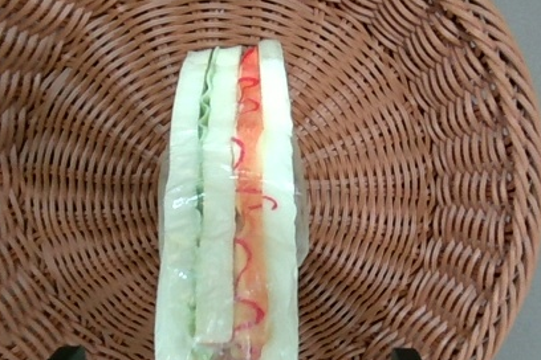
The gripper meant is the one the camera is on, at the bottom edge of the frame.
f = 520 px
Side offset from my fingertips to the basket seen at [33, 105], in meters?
0.114 meters left.
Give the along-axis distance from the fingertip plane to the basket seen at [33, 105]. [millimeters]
Around 115 millimeters.
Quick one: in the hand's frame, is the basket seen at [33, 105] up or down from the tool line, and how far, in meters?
0.079 meters up.
